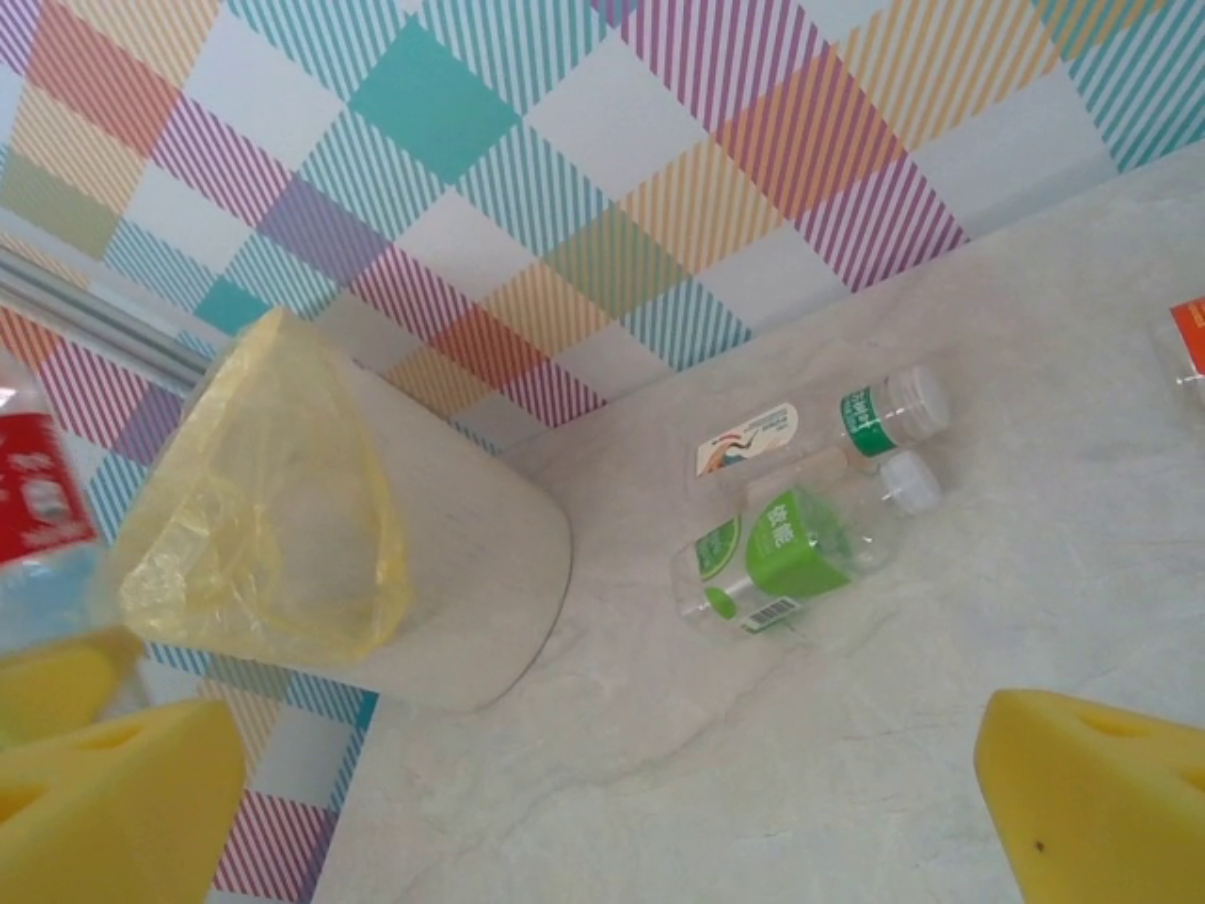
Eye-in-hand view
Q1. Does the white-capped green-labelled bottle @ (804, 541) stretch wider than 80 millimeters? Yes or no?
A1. No.

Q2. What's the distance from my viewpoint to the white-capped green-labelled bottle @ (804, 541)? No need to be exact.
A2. Approximately 402 millimeters.

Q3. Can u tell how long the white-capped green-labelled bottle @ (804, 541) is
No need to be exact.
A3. Approximately 162 millimeters.

